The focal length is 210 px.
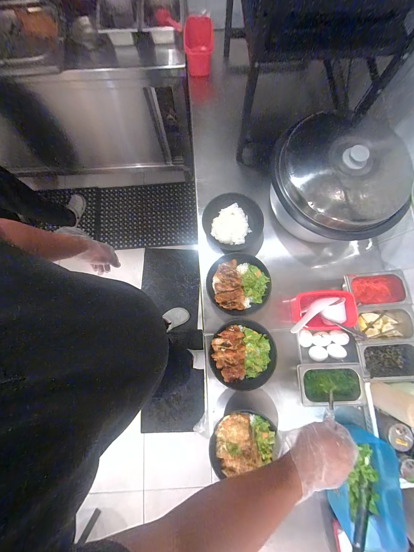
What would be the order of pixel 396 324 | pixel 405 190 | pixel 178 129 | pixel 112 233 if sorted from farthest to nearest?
pixel 112 233 → pixel 178 129 → pixel 396 324 → pixel 405 190

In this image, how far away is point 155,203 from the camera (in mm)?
1597

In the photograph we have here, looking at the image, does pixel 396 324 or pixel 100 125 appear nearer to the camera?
pixel 396 324

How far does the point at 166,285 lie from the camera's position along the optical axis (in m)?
1.491

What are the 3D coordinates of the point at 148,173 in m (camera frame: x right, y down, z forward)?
(-0.415, -0.727, 1.498)

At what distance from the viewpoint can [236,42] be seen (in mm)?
790

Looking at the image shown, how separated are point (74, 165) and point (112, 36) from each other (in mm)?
806

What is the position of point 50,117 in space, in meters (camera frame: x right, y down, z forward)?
(-0.793, -0.804, 1.065)

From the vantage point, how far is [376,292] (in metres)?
0.658

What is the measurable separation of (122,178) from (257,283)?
4.614 ft

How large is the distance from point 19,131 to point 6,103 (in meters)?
0.161

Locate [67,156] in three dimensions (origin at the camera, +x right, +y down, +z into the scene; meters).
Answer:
(-0.868, -0.744, 1.314)

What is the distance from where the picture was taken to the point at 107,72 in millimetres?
857

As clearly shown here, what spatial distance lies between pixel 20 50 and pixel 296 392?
1695mm

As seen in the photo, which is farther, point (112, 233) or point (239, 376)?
point (112, 233)

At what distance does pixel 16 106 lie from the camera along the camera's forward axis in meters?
0.985

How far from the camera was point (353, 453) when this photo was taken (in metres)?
0.373

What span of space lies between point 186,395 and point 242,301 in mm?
1061

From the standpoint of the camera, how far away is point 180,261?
151.8 centimetres

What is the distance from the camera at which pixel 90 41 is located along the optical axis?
0.799 metres

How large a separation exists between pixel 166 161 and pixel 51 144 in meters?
0.661

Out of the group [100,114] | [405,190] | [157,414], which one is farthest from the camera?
[157,414]

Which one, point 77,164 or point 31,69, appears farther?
point 77,164
